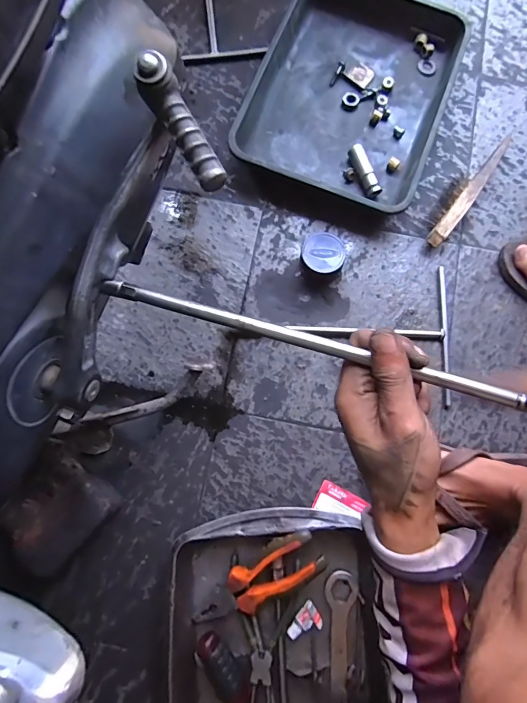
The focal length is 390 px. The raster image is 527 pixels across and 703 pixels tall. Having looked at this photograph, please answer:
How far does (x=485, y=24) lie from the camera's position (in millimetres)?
584

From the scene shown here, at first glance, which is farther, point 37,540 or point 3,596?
point 37,540

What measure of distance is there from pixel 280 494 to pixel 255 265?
0.316 metres

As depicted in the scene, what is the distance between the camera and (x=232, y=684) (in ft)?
1.542

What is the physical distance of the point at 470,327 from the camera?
53.1cm

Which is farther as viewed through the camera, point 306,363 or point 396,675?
point 306,363

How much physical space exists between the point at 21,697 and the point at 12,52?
216 millimetres

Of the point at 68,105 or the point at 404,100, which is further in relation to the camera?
the point at 404,100

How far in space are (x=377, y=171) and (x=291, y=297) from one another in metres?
0.239

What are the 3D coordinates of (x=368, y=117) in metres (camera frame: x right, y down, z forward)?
(0.164, -0.363, 0.565)

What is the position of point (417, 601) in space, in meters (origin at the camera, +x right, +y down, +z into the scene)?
(0.099, 0.156, 0.251)

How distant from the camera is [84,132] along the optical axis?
22.2 cm

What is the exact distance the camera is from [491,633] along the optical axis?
0.702 feet

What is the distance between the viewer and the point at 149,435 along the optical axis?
540 millimetres

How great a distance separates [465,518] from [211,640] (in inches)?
12.89

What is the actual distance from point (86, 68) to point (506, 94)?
0.651 meters

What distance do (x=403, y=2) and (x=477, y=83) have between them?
6.70 inches

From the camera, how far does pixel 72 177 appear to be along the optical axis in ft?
0.723

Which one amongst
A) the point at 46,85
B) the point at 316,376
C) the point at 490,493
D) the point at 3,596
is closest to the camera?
the point at 3,596

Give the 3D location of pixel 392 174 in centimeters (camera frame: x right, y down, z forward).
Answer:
(19.8, -27.0, 55.8)

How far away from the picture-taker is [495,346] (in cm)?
52.7

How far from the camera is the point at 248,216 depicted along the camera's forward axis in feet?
1.874

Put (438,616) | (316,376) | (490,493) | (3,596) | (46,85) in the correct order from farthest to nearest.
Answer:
(316,376)
(490,493)
(438,616)
(46,85)
(3,596)
